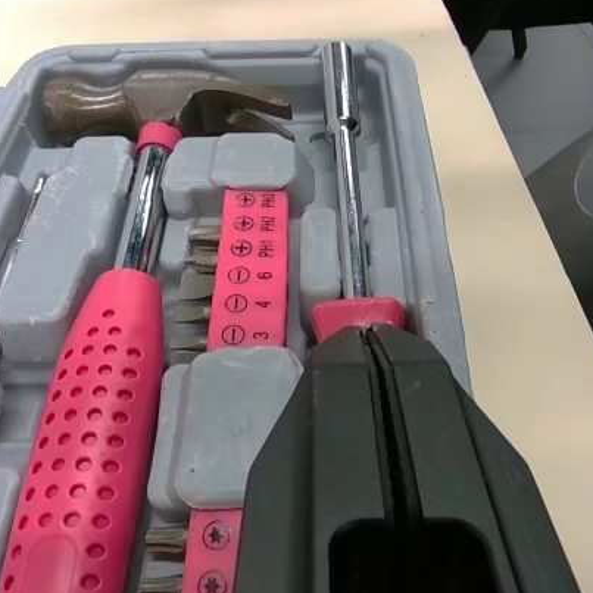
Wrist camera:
(1) What's the actual width across the bit strip?
Solution: I'd put it at 0.014 meters.
(2) For my depth test, please say which of the pink-handled driver and the bit strip is the farther object.
Solution: The pink-handled driver is the farther one.
(3) Q: distance between the bit strip and the pink-handled hammer?
Solution: 0.044 meters
